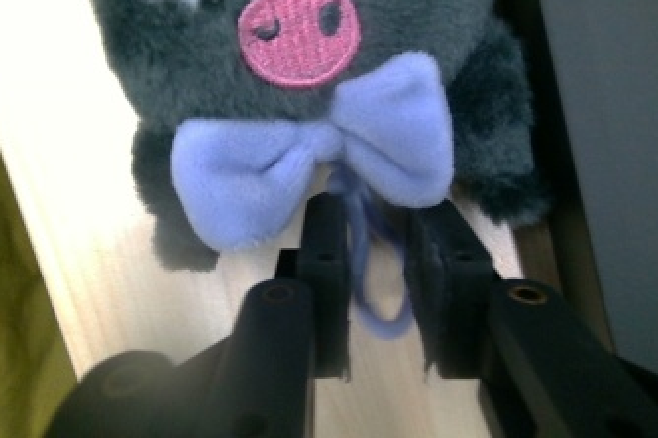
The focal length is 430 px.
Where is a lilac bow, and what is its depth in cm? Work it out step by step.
Pixel: (397, 131)
Opposite edges: (181, 197), (448, 120)
Span in the image = √((448 - 181)² + (197 - 120)²) = 278 px
Physical span ≈ 5.0 cm
Distance = focal length × physical span / span in the image = 430 × 5.0 / 278 = 7.7 cm
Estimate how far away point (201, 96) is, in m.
0.07
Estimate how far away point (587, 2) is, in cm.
9.8
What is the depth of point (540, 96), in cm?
10.0
